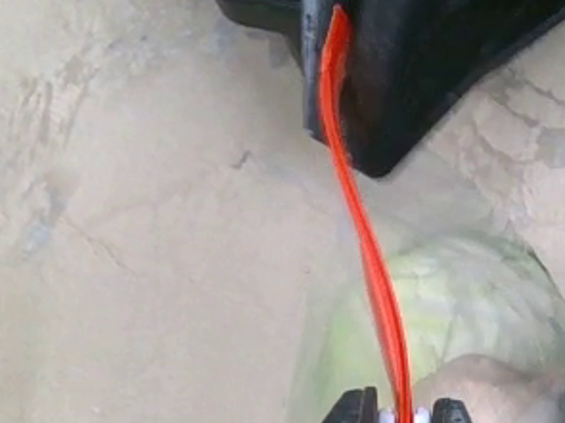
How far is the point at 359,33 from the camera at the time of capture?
14.5 centimetres

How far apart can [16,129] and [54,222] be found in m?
0.067

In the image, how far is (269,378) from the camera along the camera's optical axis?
408mm

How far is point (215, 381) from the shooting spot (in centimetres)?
41.3

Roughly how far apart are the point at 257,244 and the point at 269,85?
3.78 inches

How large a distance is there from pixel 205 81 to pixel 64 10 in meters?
0.105

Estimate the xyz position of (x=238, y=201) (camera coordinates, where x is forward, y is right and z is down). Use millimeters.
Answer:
(453, -21, -4)

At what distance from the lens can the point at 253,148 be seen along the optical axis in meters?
0.465

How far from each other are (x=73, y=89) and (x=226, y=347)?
0.184 m

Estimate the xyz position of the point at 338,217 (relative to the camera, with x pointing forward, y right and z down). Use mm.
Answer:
(436, 30, 3)

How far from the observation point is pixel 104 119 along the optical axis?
49.4cm

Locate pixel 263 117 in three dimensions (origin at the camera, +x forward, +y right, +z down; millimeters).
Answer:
(471, -8, -51)

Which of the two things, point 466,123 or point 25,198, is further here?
point 25,198

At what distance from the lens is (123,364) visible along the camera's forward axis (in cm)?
42.8

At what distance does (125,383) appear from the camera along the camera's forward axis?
42.4 cm

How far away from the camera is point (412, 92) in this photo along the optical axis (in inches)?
5.98

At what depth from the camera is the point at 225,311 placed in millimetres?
428

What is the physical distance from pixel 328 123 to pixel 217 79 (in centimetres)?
34.2

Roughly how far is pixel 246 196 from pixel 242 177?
0.038ft
